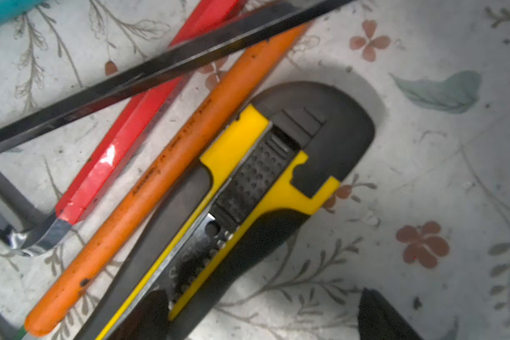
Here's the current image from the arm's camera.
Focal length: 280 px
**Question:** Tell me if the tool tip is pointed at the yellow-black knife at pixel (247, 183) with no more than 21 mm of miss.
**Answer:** nope

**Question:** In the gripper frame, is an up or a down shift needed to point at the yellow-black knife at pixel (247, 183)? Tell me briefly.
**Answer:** It's up in the gripper's frame.

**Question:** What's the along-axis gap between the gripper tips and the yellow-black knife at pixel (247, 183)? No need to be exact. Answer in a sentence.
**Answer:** Moving straight along its axis, the tool tip reaches the level of the yellow-black knife at pixel (247, 183) after 1 cm.

